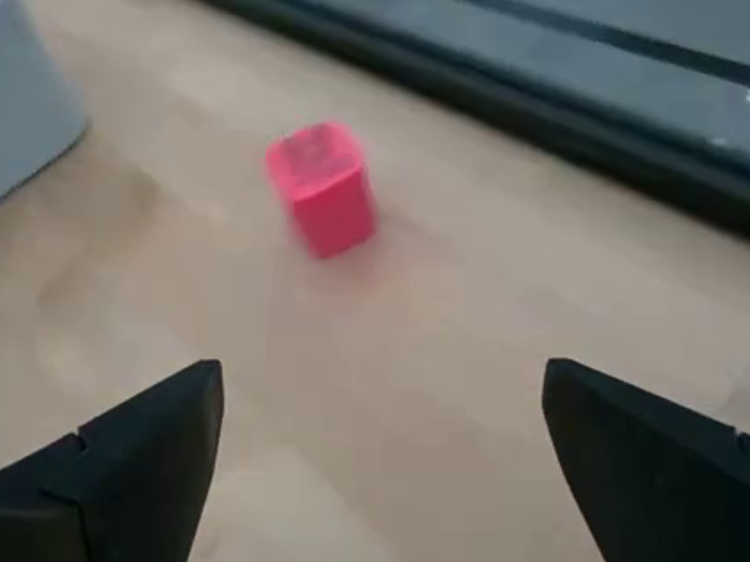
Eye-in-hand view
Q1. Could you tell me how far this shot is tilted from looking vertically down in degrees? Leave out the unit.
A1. 35

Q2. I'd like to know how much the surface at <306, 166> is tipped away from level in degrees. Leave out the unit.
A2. 6

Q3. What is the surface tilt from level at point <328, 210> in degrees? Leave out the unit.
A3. 83

